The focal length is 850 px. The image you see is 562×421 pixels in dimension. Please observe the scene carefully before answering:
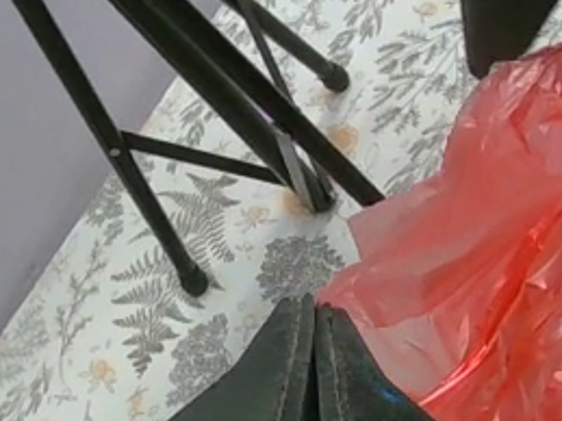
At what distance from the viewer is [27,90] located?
63.4 centimetres

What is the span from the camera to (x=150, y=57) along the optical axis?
70.3 cm

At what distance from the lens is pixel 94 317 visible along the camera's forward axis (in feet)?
2.08

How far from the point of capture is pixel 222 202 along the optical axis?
0.62 metres

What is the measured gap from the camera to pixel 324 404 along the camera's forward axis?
0.323 ft

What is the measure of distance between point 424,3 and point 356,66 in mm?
67

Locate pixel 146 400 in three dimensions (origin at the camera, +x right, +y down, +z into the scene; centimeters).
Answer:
(-9.0, 12.8, 57.7)

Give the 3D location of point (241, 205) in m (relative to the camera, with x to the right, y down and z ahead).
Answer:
(-0.027, -0.004, 0.615)

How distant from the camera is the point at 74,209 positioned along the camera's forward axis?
0.69m

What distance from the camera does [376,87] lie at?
1.986 ft

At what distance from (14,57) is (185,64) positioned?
0.23 meters

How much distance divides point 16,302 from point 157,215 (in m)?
0.22

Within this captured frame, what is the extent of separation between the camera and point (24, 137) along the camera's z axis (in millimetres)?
645

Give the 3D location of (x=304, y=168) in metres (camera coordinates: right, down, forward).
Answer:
(0.016, -0.026, 0.535)

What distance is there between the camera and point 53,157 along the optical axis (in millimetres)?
667
